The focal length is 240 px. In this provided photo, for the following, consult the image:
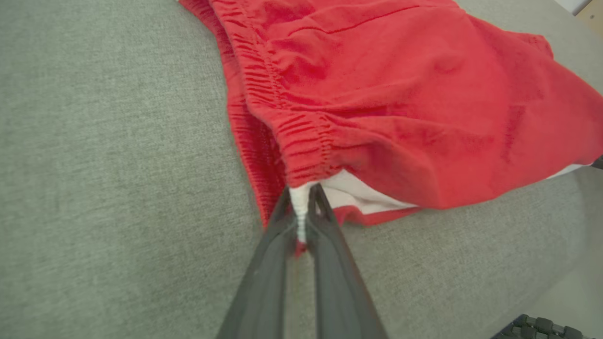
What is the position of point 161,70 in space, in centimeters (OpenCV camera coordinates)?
(-7.5, -5.3, 12.2)

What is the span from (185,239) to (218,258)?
16 mm

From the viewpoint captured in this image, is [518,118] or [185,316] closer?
[185,316]

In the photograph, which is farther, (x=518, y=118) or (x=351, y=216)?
(x=518, y=118)

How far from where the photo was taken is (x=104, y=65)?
117 millimetres

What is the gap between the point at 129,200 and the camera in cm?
9.8

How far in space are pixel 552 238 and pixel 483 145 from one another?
0.275 feet

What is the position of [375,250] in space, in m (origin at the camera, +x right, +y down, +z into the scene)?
(0.036, 0.040, 0.117)

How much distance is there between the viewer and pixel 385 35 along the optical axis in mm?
151

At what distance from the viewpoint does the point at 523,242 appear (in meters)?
0.146

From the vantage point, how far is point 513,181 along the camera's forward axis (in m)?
0.146

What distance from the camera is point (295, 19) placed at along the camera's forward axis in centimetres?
14.0

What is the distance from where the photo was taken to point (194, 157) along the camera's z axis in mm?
109

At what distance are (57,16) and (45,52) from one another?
0.032m

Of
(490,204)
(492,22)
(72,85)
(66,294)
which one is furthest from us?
(492,22)

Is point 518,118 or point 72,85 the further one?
point 518,118

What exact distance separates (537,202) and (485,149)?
0.057m

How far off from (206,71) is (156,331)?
122 mm

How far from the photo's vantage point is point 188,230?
3.90 inches

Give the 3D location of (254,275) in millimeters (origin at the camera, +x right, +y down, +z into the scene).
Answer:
(-12, 27, 61)

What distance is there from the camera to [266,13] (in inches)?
5.04

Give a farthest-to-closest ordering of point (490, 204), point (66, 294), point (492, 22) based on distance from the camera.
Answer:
point (492, 22)
point (490, 204)
point (66, 294)

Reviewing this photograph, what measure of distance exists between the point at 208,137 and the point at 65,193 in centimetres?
6.3
